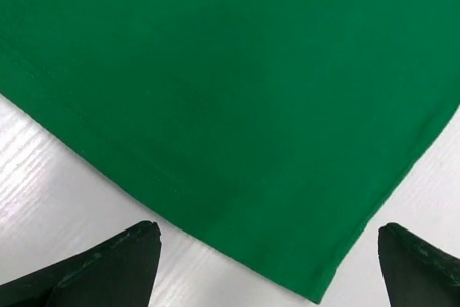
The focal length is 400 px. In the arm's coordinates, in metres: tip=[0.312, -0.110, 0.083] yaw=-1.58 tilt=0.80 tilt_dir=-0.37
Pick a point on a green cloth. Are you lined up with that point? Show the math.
Green cloth: at (258, 84)
Where the gripper would land if lowered straight down: (229, 196)
Offset right in the picture: about 0.016 m
Offset up in the picture: about 0.060 m
Picture right, in the arm's axes = (cos(yaw), sin(yaw)) = (cos(-1.58), sin(-1.58)) = (-0.009, -1.000)
Picture up, in the arm's axes = (-sin(yaw), cos(yaw)) = (1.000, -0.009)
Move = offset right * picture right + offset up * picture up = 0.016 * (-0.009, -1.000) + 0.060 * (1.000, -0.009) = (0.060, -0.017) m
Goal = tip + move = (0.312, -0.110) + (0.060, -0.017) = (0.372, -0.127) m
Length of the move = sqrt(0.060^2 + (-0.017)^2) = 0.062 m
Lined up (within 0.02 m)? 0.062 >= 0.02, so no
